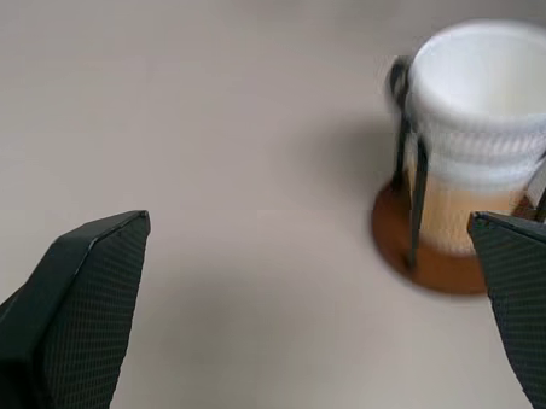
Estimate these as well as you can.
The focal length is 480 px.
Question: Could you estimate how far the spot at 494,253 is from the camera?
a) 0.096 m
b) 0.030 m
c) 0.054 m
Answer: a) 0.096 m

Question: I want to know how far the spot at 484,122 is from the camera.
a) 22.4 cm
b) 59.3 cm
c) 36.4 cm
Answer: a) 22.4 cm

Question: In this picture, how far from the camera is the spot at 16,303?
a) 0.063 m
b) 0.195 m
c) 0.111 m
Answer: a) 0.063 m

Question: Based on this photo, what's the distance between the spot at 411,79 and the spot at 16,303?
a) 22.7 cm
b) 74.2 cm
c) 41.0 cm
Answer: a) 22.7 cm

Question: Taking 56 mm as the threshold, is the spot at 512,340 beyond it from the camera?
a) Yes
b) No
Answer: a) Yes

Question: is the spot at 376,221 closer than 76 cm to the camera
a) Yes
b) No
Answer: a) Yes

